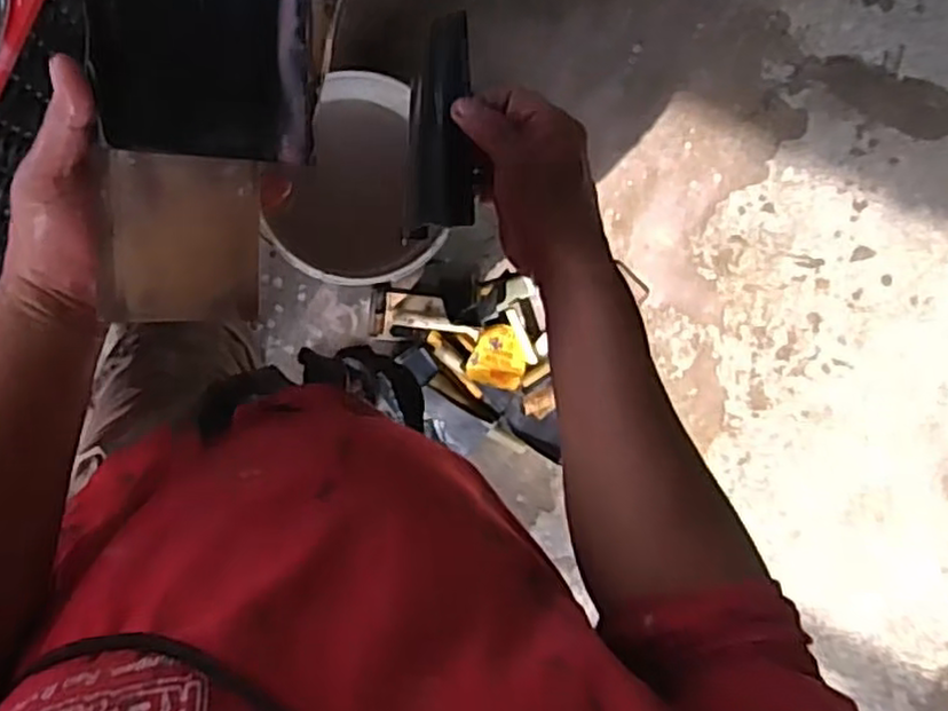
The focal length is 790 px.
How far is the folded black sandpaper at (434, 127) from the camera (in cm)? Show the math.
Endpoints: (449, 13), (443, 229)
True size ~ 14.7 cm
Size in the image = sqrt((449 - 443)**2 + (229 - 13)**2) = 216 px
Distance = focal length * true size / size in the image = 790 * 14.7 / 216 = 53.8 cm
